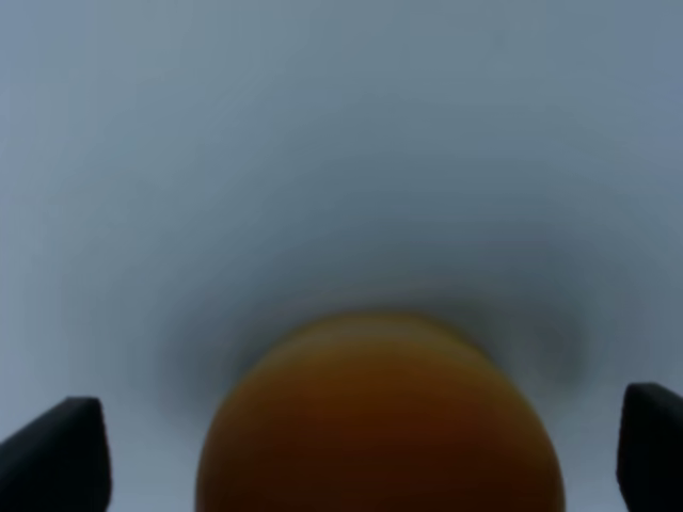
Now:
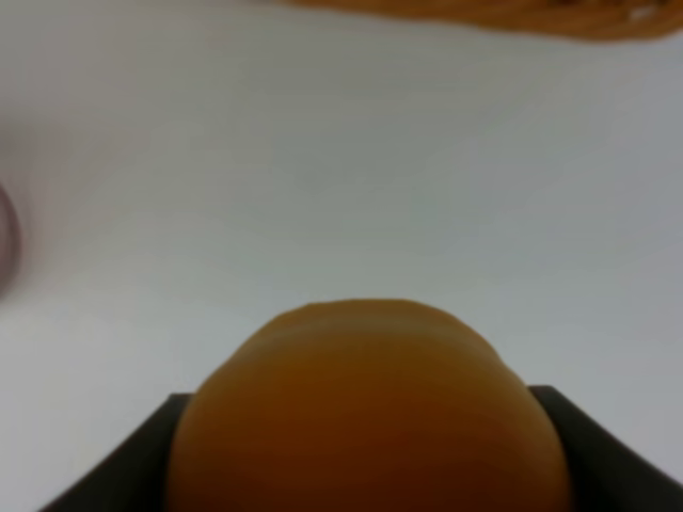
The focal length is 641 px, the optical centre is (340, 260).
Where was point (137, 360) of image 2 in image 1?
out of view
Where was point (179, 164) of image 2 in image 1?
out of view
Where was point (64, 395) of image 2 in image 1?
out of view
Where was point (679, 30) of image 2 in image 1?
out of view
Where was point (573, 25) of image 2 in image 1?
out of view
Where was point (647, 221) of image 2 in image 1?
out of view
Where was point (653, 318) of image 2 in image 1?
out of view
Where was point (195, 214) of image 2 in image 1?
out of view
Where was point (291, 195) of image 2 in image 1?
out of view
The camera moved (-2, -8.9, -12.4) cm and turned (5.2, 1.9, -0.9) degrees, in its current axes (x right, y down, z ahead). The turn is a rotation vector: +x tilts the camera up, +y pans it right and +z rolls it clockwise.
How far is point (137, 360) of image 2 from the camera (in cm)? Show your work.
In image 1: out of view, so can't triangulate
Estimated depth ≈ 24.8 cm
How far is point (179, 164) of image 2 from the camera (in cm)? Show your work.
In image 1: out of view, so can't triangulate
Estimated depth ≈ 23.6 cm
